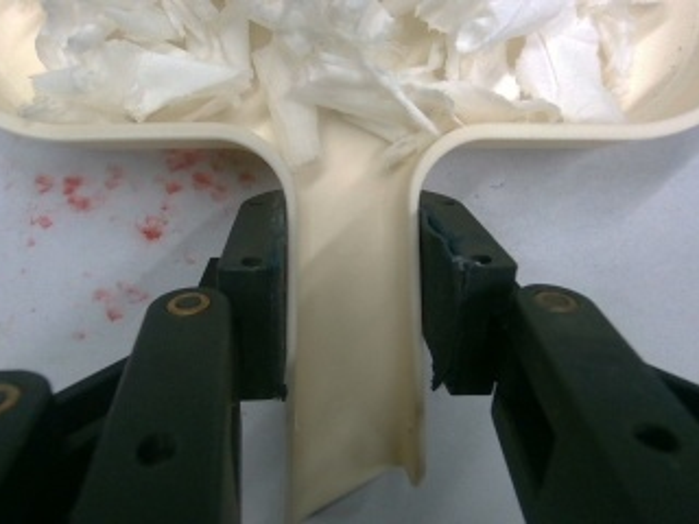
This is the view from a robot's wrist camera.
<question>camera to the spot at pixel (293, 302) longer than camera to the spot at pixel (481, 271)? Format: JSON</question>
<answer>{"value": true}</answer>
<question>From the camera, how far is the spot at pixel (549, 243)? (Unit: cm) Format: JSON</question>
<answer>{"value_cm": 11.6}</answer>
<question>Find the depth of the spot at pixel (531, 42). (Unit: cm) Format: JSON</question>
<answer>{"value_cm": 10.0}</answer>
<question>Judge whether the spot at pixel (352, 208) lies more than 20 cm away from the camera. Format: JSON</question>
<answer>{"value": false}</answer>
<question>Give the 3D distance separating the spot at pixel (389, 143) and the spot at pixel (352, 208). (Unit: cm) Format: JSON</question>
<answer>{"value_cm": 1.6}</answer>
